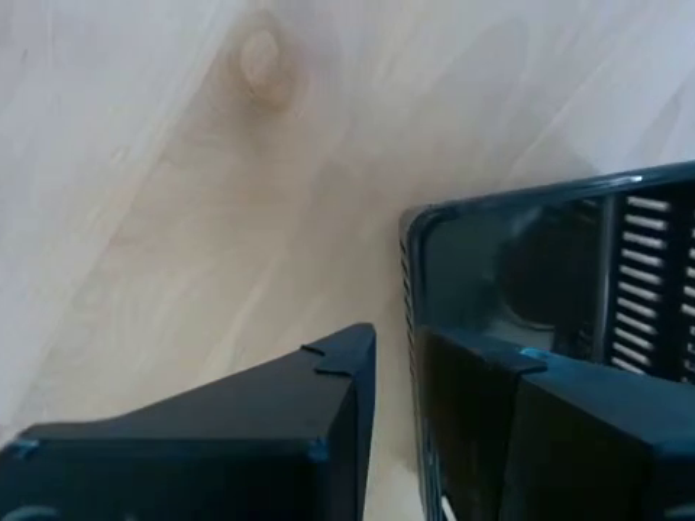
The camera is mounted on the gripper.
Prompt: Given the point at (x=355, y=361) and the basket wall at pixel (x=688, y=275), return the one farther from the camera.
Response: The basket wall at pixel (x=688, y=275).

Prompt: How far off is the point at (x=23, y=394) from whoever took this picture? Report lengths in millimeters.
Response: About 169 mm.

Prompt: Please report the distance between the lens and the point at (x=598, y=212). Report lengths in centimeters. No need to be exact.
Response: About 20 cm.

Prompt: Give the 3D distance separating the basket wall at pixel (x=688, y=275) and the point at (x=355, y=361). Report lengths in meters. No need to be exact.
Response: About 0.16 m.

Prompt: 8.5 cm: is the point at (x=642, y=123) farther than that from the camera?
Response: Yes.

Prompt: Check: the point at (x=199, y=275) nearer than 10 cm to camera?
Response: No.

